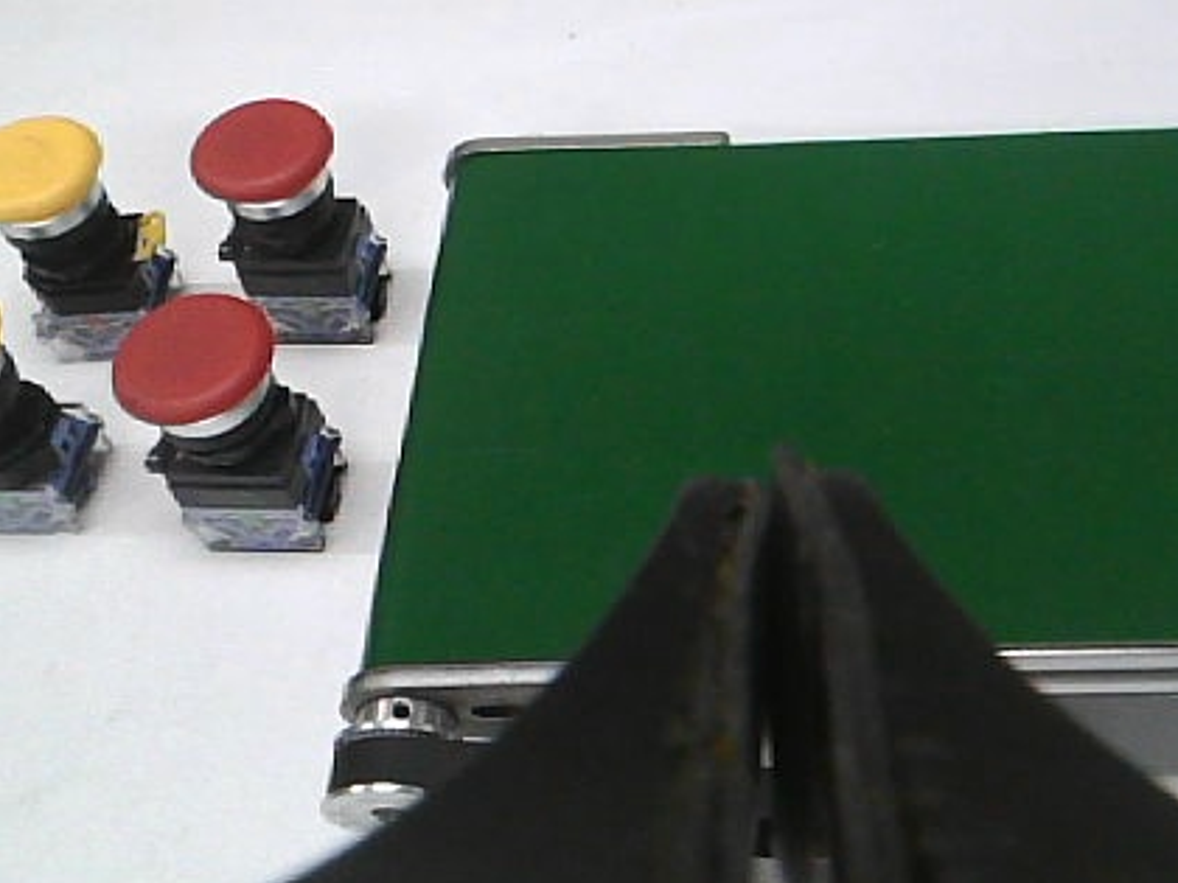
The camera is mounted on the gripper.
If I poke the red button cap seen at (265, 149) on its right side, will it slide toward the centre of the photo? no
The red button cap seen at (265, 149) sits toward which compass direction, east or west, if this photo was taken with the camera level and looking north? west
